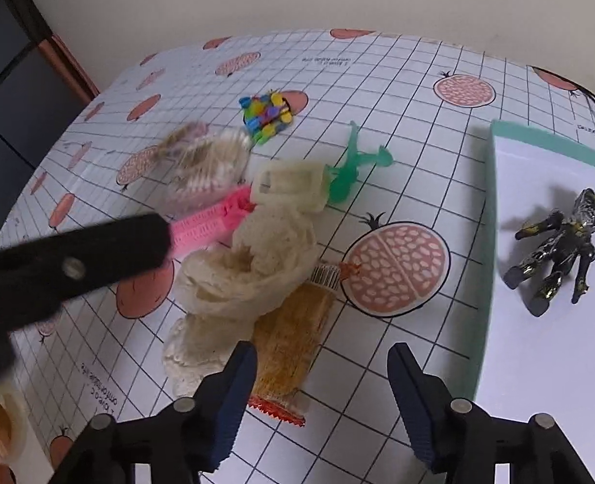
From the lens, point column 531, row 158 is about 18.0 centimeters away.
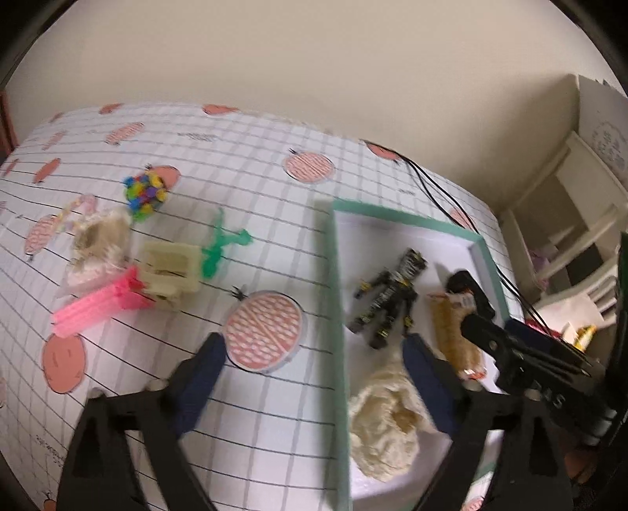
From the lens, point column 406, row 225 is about 26.3 centimeters away.
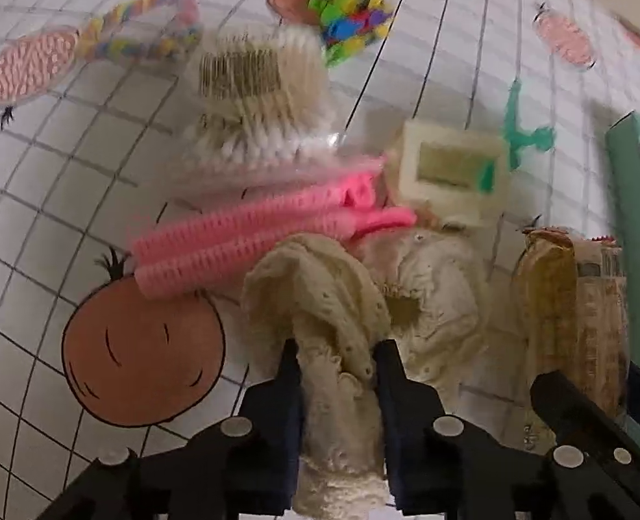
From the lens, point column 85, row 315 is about 14.4 centimeters away.
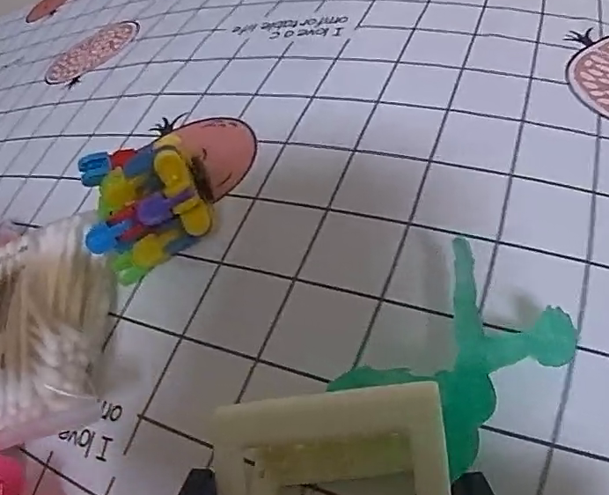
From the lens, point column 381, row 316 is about 15.7 centimeters away.
